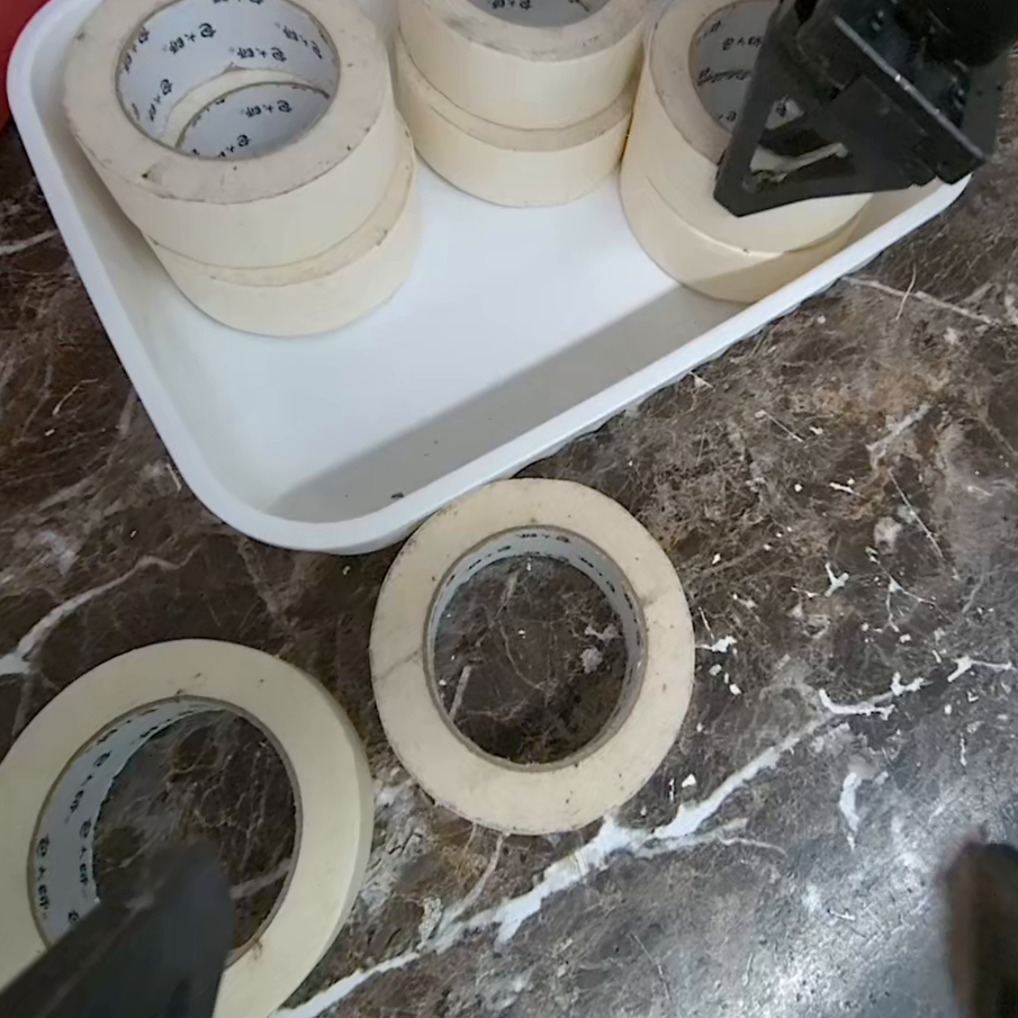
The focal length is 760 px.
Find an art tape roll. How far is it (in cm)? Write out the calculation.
Pixel: (522, 516)
Endpoints: (370, 656), (693, 656)
Span in pixels = 693 - 370 = 323 px
Physical span: about 11.4 cm
Distance = focal length * physical span / span in pixels = 760 * 11.4 / 323 = 26.8 cm
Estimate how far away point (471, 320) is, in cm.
34.7
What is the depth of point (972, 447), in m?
0.361
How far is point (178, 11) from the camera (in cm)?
29.6
